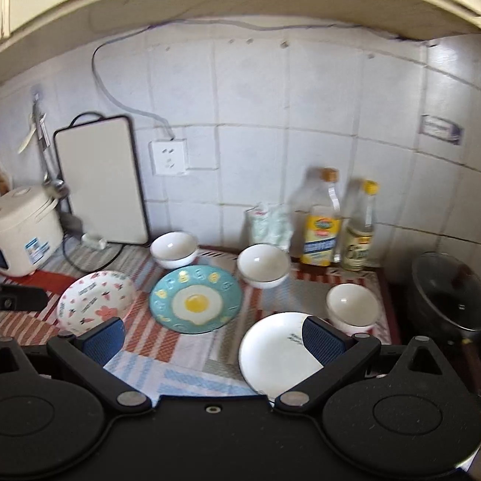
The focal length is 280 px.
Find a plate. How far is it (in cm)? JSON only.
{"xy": [194, 299], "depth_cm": 60.3}
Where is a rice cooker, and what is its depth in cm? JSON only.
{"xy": [22, 224], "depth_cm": 61.8}
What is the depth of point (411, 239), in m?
0.579
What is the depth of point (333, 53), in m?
0.388
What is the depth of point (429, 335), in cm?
42.6
